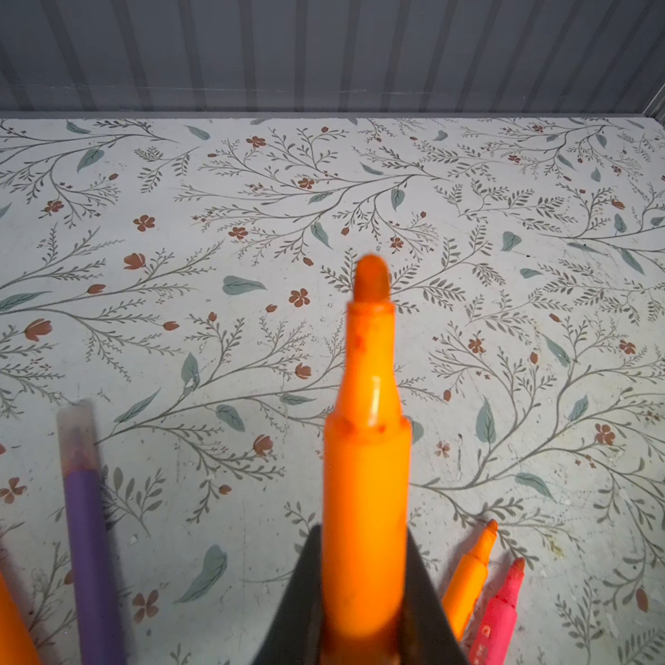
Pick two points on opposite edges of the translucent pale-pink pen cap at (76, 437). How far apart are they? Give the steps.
True size ≈ 3.8 cm
Edges: (73, 404), (80, 469)
Size in the image = √((80 − 73)² + (469 − 404)²) = 65 px
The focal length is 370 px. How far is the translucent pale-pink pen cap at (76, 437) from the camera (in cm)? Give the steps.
Distance = focal length × true size / size in the image = 370 × 3.8 / 65 = 21.6 cm
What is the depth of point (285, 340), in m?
0.270
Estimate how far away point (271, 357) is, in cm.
26.1
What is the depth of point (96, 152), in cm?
34.1
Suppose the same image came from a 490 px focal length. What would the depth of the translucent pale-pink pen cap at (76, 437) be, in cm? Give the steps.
Distance = focal length × true size / size in the image = 490 × 3.8 / 65 = 28.6 cm
